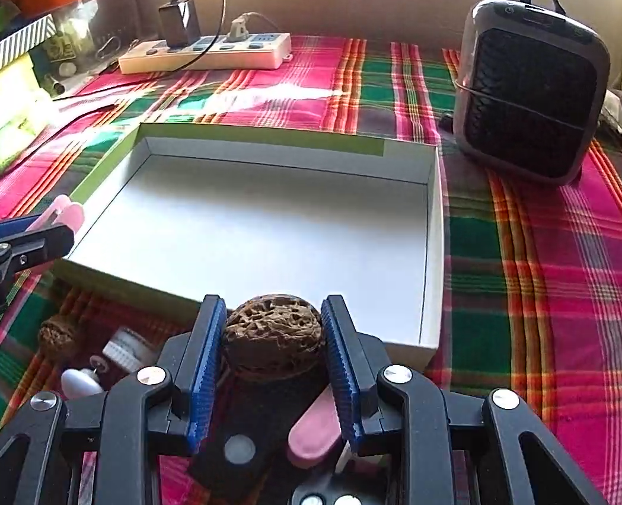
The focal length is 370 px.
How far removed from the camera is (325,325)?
0.110 meters

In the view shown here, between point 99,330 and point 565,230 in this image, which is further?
point 565,230

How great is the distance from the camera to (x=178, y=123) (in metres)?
0.262

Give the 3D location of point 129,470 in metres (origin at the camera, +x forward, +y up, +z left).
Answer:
(0.049, -0.038, 0.029)

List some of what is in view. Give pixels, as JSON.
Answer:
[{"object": "shallow white cardboard box", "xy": [433, 231]}]

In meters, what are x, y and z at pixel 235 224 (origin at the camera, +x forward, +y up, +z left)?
(0.238, 0.018, 0.050)

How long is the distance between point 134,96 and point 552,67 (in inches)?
17.48

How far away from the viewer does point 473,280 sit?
0.205 m

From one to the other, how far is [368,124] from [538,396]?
258 mm

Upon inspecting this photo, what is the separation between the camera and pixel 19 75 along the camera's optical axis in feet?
1.185

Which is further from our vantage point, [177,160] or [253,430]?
[177,160]

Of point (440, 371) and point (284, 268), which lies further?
point (284, 268)

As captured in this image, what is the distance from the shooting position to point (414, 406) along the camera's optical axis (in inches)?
2.76

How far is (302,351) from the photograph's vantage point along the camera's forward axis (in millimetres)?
103

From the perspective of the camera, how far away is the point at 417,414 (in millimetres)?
68

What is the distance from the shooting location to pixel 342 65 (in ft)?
1.337

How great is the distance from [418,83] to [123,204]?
13.09 inches

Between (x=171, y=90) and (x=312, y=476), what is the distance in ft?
1.389
